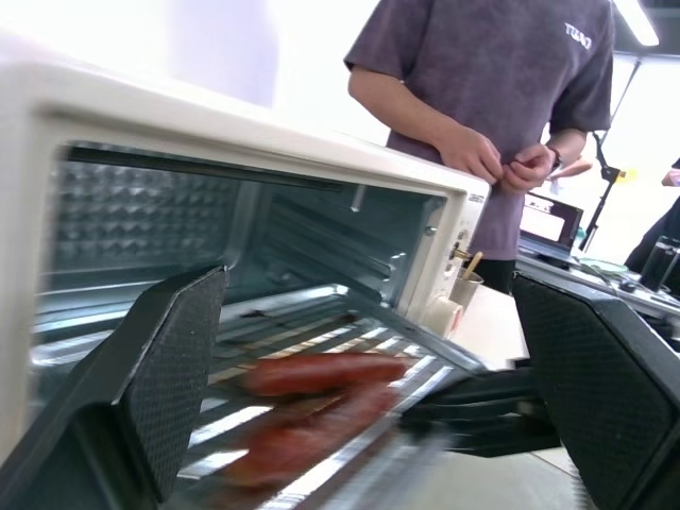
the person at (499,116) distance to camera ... 774 millimeters
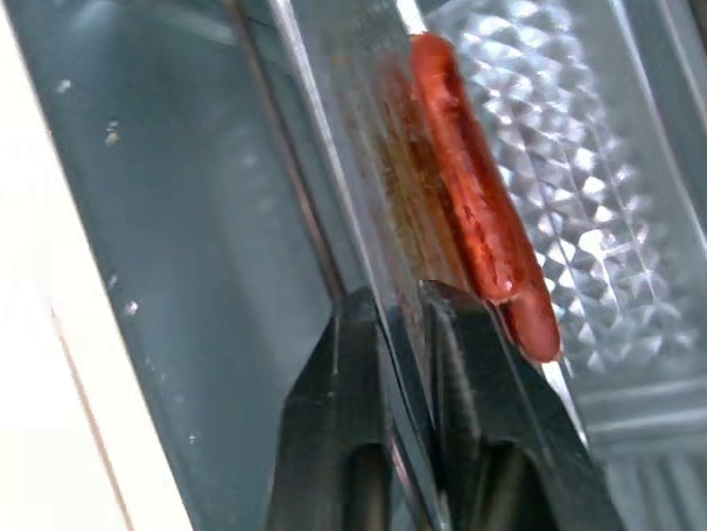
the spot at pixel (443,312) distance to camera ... 73 millimeters
